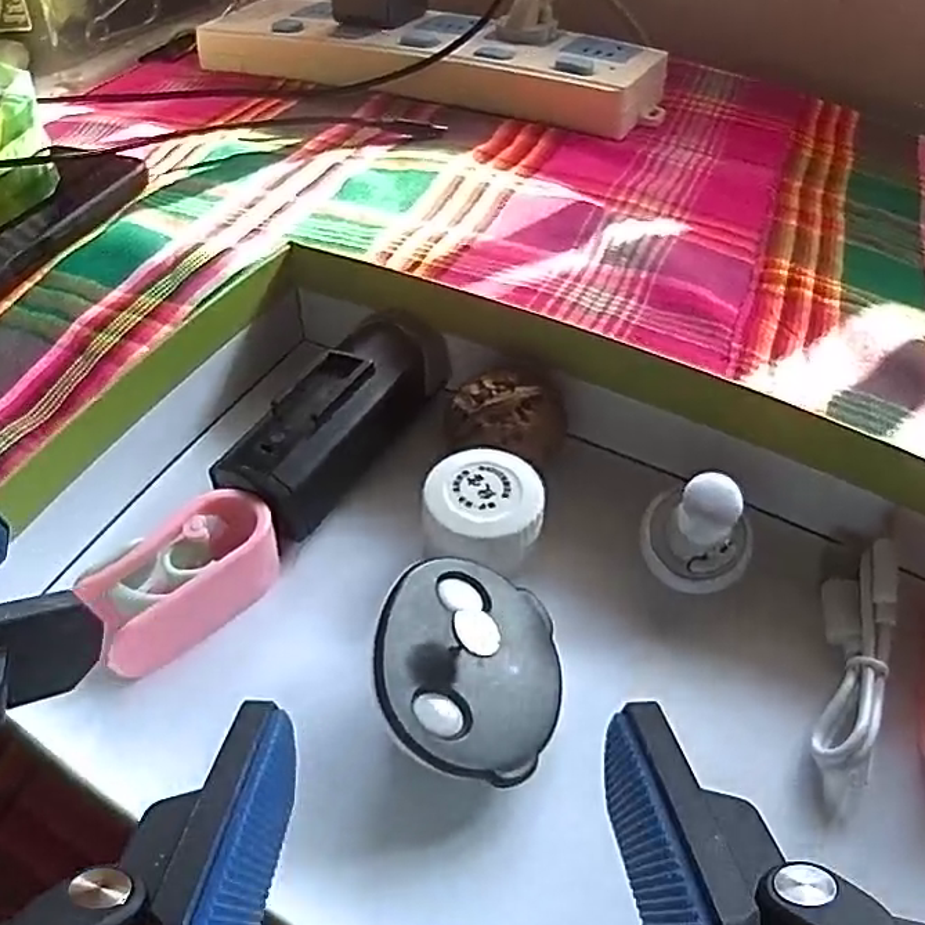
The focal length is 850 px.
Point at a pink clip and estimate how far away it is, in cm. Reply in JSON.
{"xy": [179, 582], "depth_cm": 17.9}
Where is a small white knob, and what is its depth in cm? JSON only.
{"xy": [700, 526], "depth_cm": 17.1}
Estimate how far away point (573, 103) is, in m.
0.348
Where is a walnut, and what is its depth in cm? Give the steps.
Position in the image: (505, 411)
Endpoints: (448, 399), (566, 424)
Size in the image = √((566 − 448)² + (424 − 399)²) = 121 px
Actual size ≈ 2.8 cm
Distance = focal length × actual size / size in the image = 850 × 2.8 / 121 = 19.7 cm
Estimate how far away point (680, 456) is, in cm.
20.5
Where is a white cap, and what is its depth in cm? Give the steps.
Position in the image: (483, 499)
Endpoints: (421, 492), (543, 522)
Size in the image = √((543 − 421)² + (522 − 492)²) = 126 px
Actual size ≈ 2.7 cm
Distance = focal length × actual size / size in the image = 850 × 2.7 / 126 = 18.2 cm
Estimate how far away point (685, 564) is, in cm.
18.1
